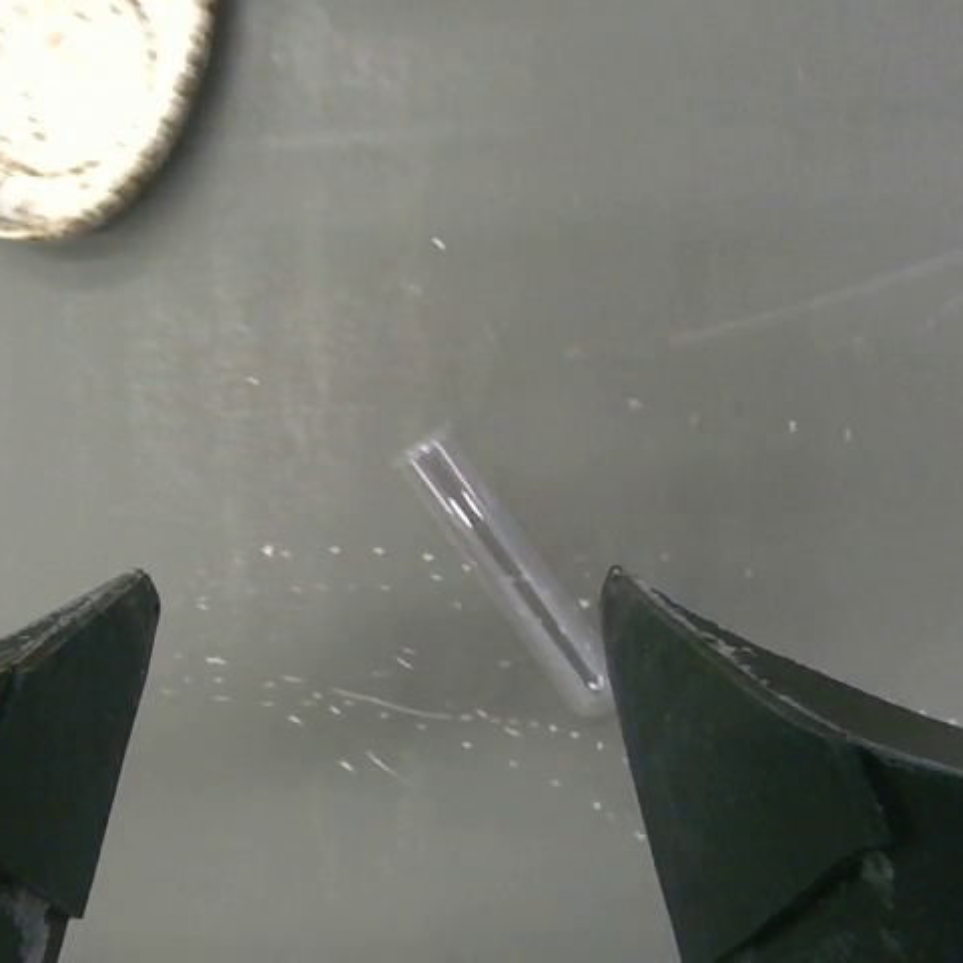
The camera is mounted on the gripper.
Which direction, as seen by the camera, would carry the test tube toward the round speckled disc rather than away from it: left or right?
left
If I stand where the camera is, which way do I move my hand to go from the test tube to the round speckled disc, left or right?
left
